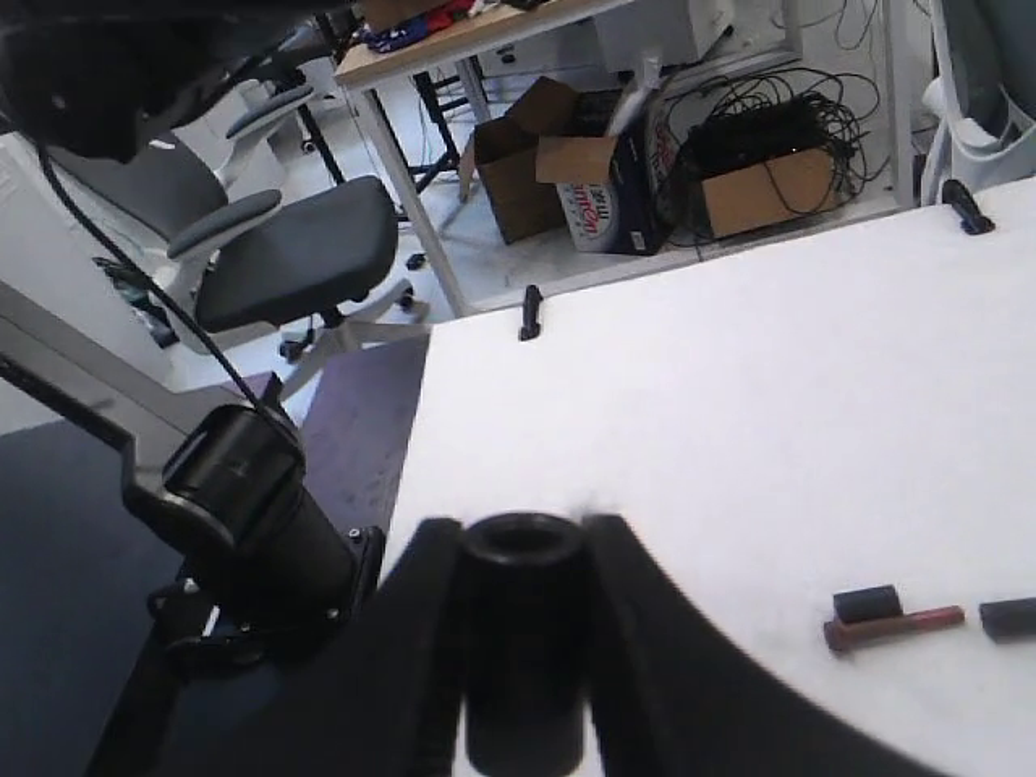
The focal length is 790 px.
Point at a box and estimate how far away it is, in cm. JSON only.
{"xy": [502, 146], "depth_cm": 251.2}
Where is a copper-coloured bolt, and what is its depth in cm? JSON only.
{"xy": [844, 638], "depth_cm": 44.9}
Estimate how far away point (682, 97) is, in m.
2.889
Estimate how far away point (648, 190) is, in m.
2.187
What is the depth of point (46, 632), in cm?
65.5
